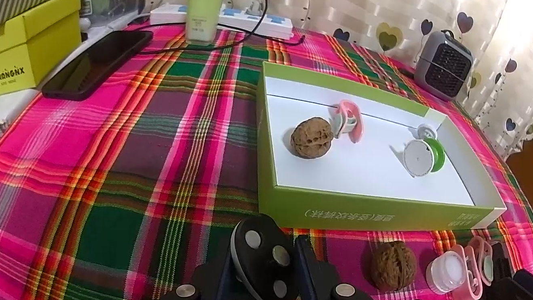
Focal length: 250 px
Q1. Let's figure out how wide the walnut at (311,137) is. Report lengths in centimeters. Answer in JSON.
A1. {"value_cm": 3}

